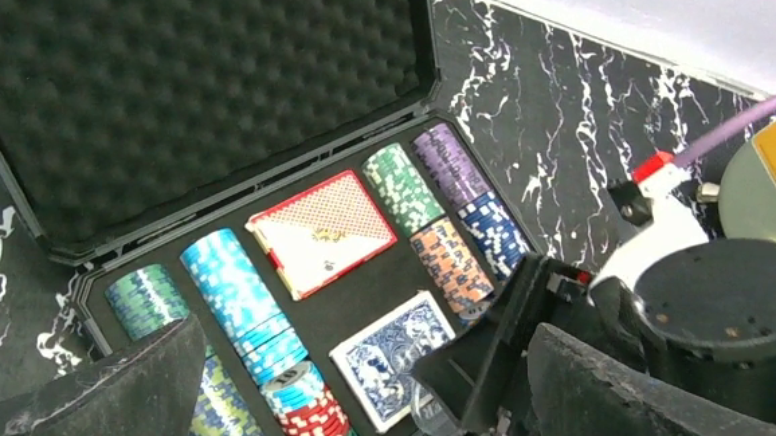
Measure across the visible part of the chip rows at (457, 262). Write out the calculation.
True span ≈ 3.6 cm
Edge pixels: (432, 278), (472, 253)
Span in pixels = √((472 − 432)² + (278 − 253)²) = 47 px
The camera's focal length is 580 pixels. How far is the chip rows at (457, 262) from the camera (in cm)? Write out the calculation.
Depth = focal length × true span ÷ span in pixels = 580 × 3.6 ÷ 47 = 44.4 cm
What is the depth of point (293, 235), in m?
0.406
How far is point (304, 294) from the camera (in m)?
0.398
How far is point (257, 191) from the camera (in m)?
0.418
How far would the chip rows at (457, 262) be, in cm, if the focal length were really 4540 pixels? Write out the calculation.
Depth = focal length × true span ÷ span in pixels = 4540 × 3.6 ÷ 47 = 347.7 cm
